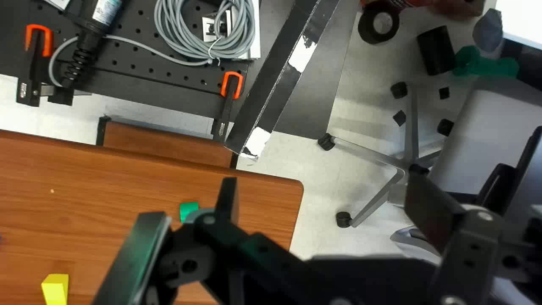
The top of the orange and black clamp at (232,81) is 3 centimeters above the work surface.
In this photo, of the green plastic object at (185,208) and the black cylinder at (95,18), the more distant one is the green plastic object.
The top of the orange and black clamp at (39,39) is 5 centimeters above the work surface.
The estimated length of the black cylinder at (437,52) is 18 centimeters.
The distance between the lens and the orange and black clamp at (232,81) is 47 centimeters.
